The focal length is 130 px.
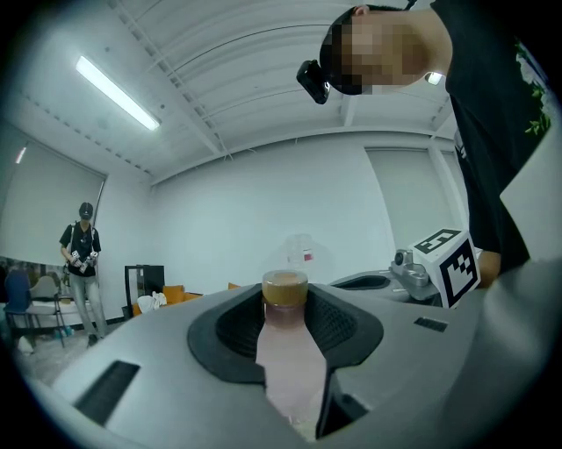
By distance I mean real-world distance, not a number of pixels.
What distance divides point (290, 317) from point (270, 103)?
2087mm

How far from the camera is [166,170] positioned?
2132 millimetres

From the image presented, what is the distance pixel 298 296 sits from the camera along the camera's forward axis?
0.09 m

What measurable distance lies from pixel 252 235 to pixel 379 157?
2.34 meters

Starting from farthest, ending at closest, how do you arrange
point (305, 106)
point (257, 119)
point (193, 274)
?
1. point (193, 274)
2. point (257, 119)
3. point (305, 106)

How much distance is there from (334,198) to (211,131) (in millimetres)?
2038

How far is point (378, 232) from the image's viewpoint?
142.5 cm

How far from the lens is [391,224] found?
1530 mm

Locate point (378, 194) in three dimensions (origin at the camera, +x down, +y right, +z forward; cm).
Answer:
(-40.1, 127.9, 150.3)

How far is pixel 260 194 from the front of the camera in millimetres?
1813

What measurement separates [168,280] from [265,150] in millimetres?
2815

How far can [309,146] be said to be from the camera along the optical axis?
181.3 centimetres

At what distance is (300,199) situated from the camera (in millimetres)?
1688

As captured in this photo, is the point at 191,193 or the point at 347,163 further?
the point at 191,193

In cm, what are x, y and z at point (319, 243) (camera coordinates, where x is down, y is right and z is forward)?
(22.5, 44.7, 154.4)

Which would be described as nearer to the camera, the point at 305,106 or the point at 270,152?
the point at 305,106

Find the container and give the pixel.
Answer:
(286, 350)

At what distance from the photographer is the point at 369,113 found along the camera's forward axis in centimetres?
142.7
